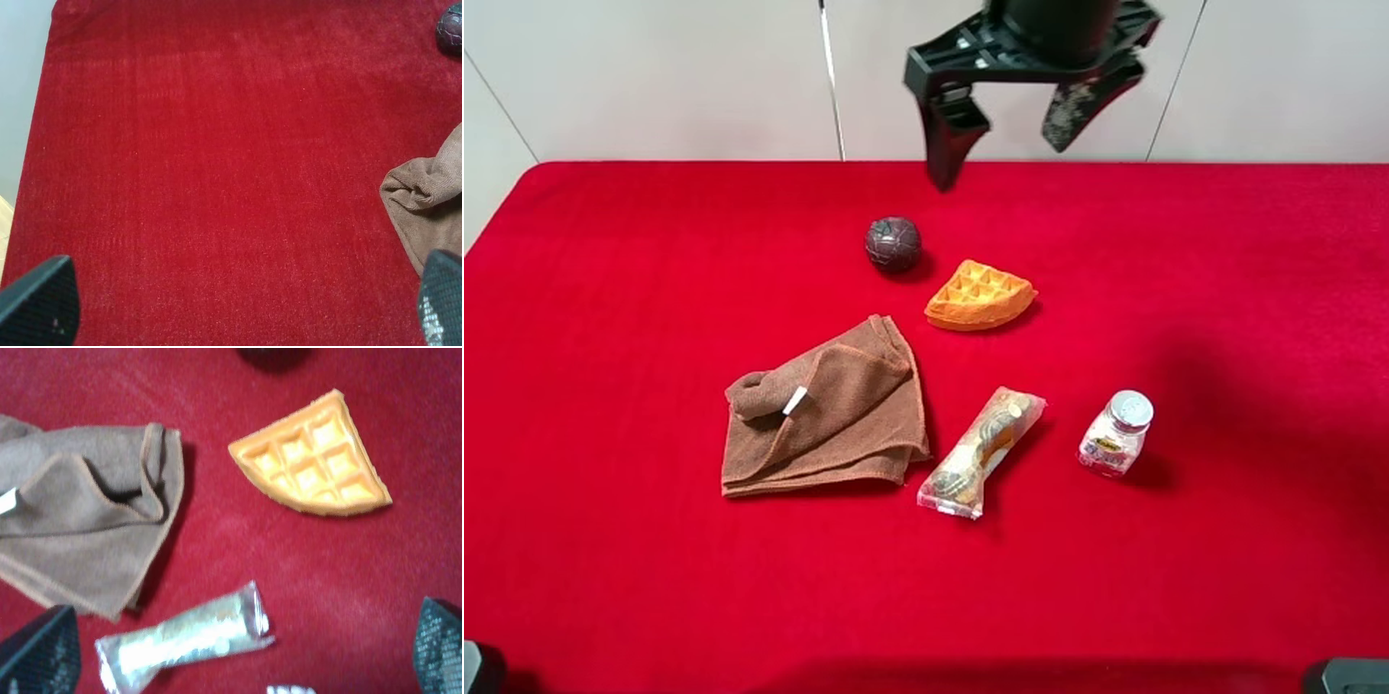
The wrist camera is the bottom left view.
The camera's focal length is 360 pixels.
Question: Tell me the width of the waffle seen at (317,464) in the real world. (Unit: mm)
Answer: 75 millimetres

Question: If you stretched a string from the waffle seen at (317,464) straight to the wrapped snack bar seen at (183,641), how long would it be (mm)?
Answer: 160 millimetres

